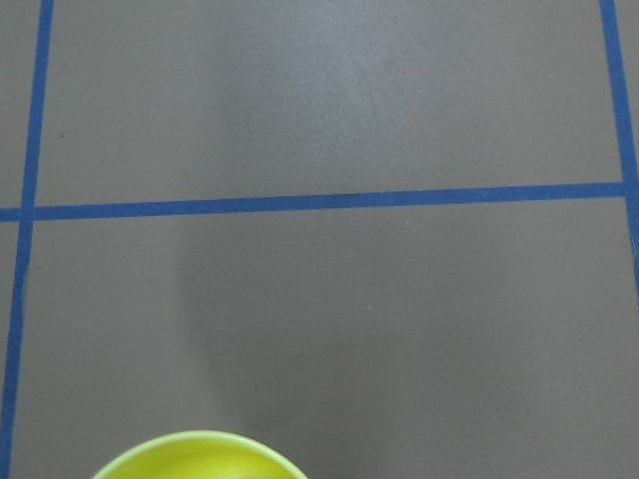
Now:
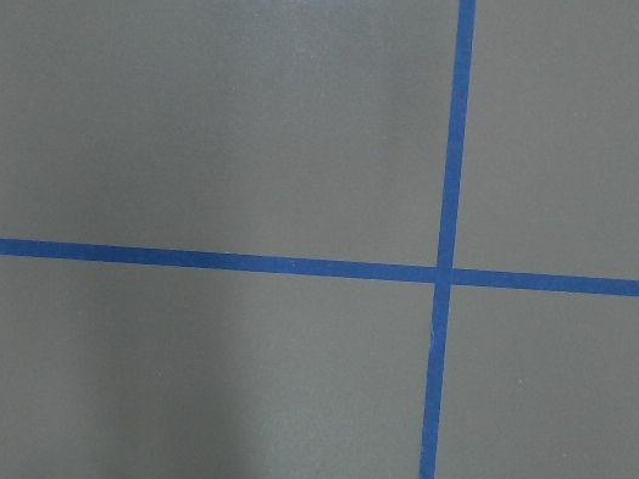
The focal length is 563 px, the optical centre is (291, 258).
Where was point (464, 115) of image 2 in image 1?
[617, 49]
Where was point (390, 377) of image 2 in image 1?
[598, 290]
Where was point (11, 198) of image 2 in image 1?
[223, 164]
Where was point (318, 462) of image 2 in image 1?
[540, 384]
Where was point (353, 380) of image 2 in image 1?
[560, 297]
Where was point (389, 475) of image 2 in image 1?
[618, 393]
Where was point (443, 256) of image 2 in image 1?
[628, 171]
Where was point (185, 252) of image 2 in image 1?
[381, 194]
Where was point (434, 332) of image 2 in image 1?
[633, 242]
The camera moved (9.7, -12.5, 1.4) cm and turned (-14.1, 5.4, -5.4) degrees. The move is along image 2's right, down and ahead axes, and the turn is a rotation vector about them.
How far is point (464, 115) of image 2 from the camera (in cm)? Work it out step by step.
In image 1: (617, 49)
Lens distortion: small
Corrected for the turn = (617, 49) rotated by (14.1, -5.4, 5.4) degrees = (610, -77)
Parallax in y = -77 - 115 = -192 px
Pixels from centre = -77 - 258 = -335 px
Depth = (focal length · move down - pixels from centre · move ahead) / parallax = (563 · (-12.5) - (-335) · 1.4) / (-192) = (-7037.5 - (-469)) / (-192) = -6568.5 / (-192) = 34.2 cm
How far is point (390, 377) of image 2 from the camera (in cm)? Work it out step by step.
In image 1: (598, 290)
Lens distortion: small
Corrected for the turn = (598, 290) rotated by (14.1, -5.4, 5.4) degrees = (537, 178)
Parallax in y = 178 - 377 = -199 px
Pixels from centre = 178 - 258 = -80 px
Depth = (focal length · move down - pixels from centre · move ahead) / parallax = (563 · (-12.5) - (-80) · 1.4) / (-199) = (-7037.5 - (-112)) / (-199) = -6925.5 / (-199) = 34.8 cm
